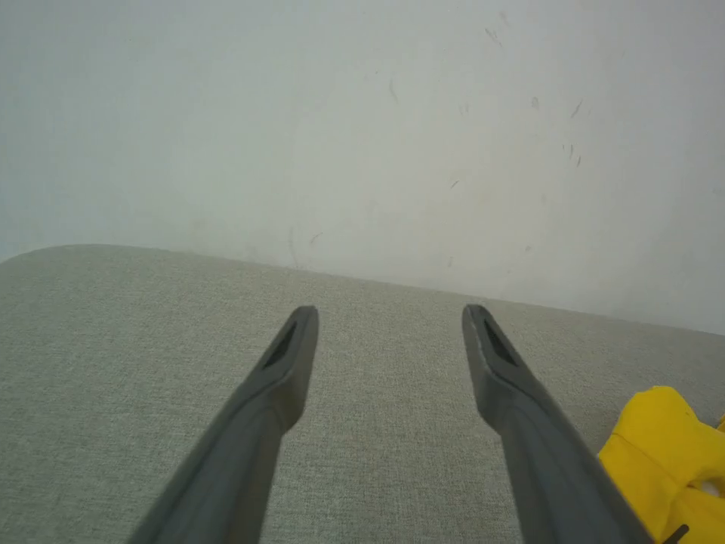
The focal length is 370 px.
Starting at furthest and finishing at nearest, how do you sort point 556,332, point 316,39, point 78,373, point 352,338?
point 316,39 → point 556,332 → point 352,338 → point 78,373

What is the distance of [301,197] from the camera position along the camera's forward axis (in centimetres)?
58.1

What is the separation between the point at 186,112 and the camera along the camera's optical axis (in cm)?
53.0

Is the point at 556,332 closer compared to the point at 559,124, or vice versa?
the point at 556,332

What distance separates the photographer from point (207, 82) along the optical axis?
511 mm

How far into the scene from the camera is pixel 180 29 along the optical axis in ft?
1.582

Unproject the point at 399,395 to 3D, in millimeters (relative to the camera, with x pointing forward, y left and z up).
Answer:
(285, -28, -95)

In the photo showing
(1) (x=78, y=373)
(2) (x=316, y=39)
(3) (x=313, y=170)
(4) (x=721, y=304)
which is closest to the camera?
(1) (x=78, y=373)

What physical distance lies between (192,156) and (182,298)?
27.6 cm

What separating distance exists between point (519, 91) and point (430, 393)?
0.437 meters

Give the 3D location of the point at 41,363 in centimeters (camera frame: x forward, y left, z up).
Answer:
(28.2, 22.7, -6.5)

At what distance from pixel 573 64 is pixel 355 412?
529mm

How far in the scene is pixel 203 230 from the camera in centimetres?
61.2

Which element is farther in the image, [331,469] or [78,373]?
[78,373]

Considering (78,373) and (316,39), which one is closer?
(78,373)

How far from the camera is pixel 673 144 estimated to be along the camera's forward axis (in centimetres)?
51.2

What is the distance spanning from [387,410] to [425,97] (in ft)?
1.379

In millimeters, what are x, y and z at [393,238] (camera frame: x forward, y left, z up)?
(607, -50, 54)

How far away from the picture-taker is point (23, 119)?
1.782ft

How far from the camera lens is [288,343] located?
0.309 feet

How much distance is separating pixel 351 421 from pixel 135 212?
0.520m

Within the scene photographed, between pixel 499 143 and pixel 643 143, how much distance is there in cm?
22.8

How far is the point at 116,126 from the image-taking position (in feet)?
1.782
